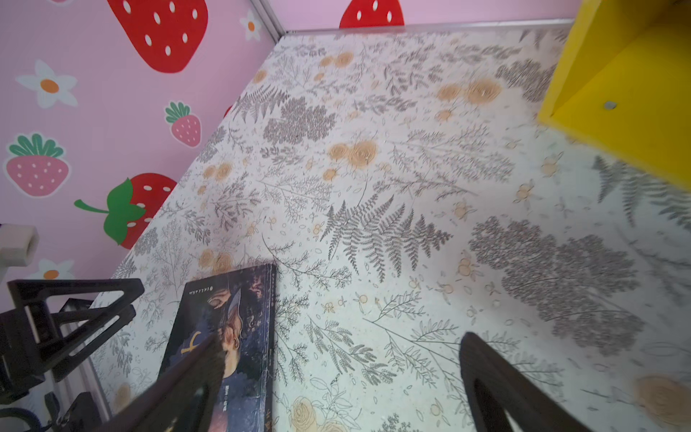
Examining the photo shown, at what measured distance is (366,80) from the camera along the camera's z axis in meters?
0.414

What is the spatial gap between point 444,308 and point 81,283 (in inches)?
12.84

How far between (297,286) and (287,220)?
0.093m

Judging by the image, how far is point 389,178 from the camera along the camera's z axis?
32.0cm

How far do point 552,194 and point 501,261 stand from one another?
8.3cm

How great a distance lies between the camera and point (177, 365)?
7.6 cm

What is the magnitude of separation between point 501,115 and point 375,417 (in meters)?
0.338

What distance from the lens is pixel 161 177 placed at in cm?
54.4

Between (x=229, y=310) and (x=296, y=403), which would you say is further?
(x=229, y=310)

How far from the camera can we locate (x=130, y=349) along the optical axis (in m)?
0.372

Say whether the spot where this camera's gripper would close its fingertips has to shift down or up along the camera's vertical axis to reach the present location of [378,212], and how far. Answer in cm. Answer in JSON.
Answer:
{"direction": "up", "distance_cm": 4.8}

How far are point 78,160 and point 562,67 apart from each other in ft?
2.324

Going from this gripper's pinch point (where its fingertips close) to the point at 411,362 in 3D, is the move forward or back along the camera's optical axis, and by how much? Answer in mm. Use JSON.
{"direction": "forward", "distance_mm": 134}

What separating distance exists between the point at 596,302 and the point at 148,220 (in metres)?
0.738

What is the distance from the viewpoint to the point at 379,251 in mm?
285

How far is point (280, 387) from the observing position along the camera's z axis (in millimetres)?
266

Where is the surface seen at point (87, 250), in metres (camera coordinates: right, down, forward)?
(-0.507, 0.074, 0.482)

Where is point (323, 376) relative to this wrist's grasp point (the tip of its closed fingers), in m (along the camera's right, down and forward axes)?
(-0.019, 0.112, 0.159)

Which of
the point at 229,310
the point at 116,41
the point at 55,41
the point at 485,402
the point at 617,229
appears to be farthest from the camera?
the point at 116,41

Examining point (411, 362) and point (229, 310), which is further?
point (229, 310)

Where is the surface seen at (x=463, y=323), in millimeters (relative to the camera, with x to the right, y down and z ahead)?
(113, 98, 225)

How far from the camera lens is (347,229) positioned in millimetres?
313

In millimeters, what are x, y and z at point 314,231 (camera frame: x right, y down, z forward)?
(-38, 27, 331)

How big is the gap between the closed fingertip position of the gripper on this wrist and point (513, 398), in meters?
0.056

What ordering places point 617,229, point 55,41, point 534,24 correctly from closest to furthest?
point 617,229
point 534,24
point 55,41

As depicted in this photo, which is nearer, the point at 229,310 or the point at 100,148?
the point at 229,310

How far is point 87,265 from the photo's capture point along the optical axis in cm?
49.0
